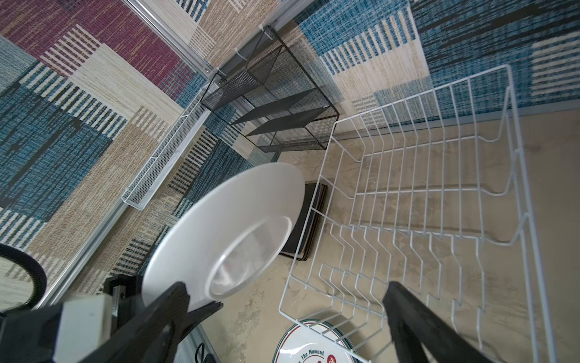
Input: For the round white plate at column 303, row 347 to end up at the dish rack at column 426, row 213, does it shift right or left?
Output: right
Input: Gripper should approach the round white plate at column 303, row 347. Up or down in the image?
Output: down
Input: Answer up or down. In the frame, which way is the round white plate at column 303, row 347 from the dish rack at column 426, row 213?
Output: down
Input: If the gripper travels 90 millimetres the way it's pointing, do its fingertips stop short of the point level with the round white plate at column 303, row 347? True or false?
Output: True
